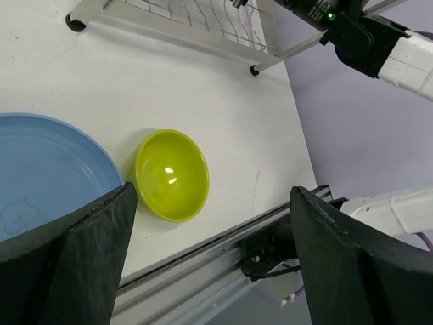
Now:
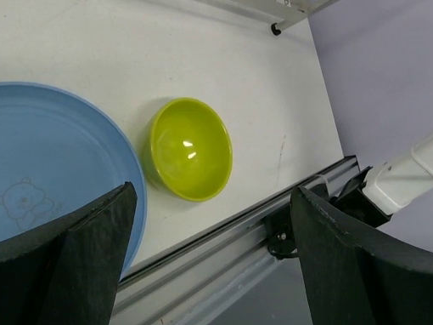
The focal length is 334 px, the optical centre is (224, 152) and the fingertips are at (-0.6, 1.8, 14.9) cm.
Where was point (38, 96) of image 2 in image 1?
[37, 125]
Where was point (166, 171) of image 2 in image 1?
[149, 194]
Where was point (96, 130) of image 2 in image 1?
[87, 156]
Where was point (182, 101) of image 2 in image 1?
[165, 132]
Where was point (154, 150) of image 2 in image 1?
[139, 175]
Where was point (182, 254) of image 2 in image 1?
[162, 272]
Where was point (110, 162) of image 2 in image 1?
[98, 183]
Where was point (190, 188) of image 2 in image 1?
[170, 210]
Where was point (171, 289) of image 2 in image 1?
[150, 305]
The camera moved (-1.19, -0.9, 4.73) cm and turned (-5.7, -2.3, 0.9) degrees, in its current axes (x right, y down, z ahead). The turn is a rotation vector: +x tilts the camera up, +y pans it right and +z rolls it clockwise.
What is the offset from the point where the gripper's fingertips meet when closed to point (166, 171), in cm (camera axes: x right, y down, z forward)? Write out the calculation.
Match in image 1: (149, 194)
Lens distortion: small, but the shift is too small to rely on once the turn is undone
Depth ≈ 37.7 cm
Right of the camera = (x − centre x) × depth / focal length = (166 − 224) × 37.7 / 334 = -6.5 cm
Down from the camera = (y − centre y) × depth / focal length = (171 − 152) × 37.7 / 334 = 2.1 cm
Offset = (right, down, depth) − fingertips = (-6.5, 2.1, 37.7) − (-0.6, 1.8, 14.9) = (-5.9, 0.3, 22.8) cm
Between the fingers? no
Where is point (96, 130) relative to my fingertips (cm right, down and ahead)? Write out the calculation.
Match in image 1: (87, 156)
Lens distortion: small
With the camera's turn undone = (87, 156) rotated by (5.7, 2.3, -0.9) degrees = (102, 125)
Shift in x = 102 − 96 = 6 px, too small to triangulate
Depth ≈ 32.1 cm
Right of the camera = (x − centre x) × depth / focal length = (96 − 224) × 32.1 / 334 = -12.3 cm
Down from the camera = (y − centre y) × depth / focal length = (130 − 152) × 32.1 / 334 = -2.1 cm
Offset = (right, down, depth) − fingertips = (-12.3, -2.1, 32.1) − (-0.6, 1.8, 14.9) = (-11.7, -3.9, 17.2) cm
Between the fingers? no
